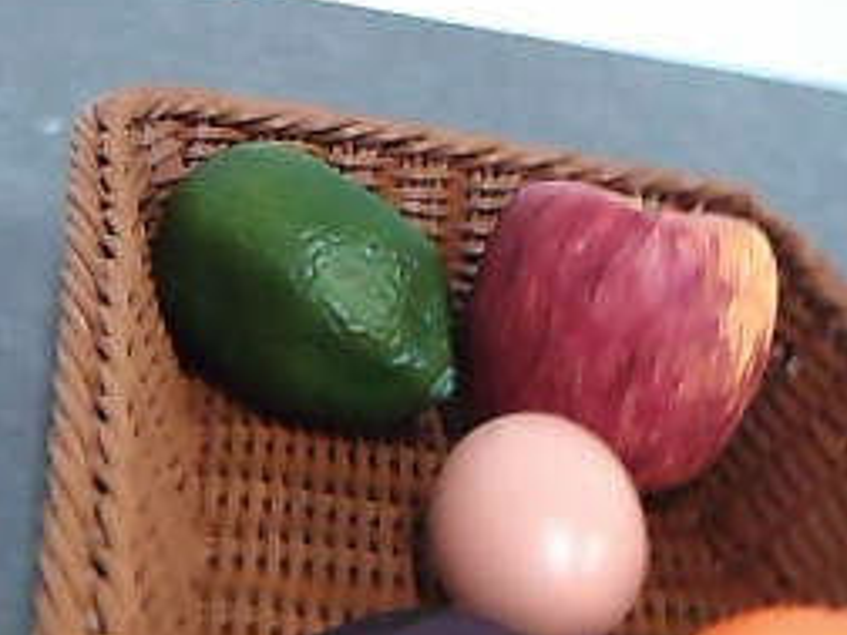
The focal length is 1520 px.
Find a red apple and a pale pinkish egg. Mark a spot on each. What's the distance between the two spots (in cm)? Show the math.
Red apple: at (620, 317), depth: about 33.7 cm
Pale pinkish egg: at (536, 522), depth: about 30.0 cm
Offset in the image plane: about 5.0 cm
Depth offset = 33.7 - 30.0 = 3.7 cm
Distance = sqrt(offset in the image plane^2 + depth offset^2) = sqrt(5.0^2 + 3.7^2) = 6.2 cm
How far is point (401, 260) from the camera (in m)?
0.356
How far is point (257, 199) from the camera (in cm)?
35.8
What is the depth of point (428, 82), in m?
0.651
